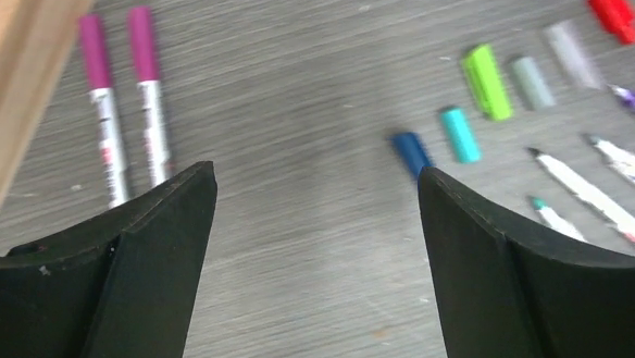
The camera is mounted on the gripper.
**Question:** The red cap, left of the hand or right of it?
**Answer:** right

**Question:** What is the projected distance from the fingertips to the pen at (627,225) along the approach direction, in centimeters?
**Answer:** 2.3

**Question:** In the left-right direction, how far is the pen at (627,225) from the fingers, in centimeters? Use signs: + is right.
**Answer:** 17.0

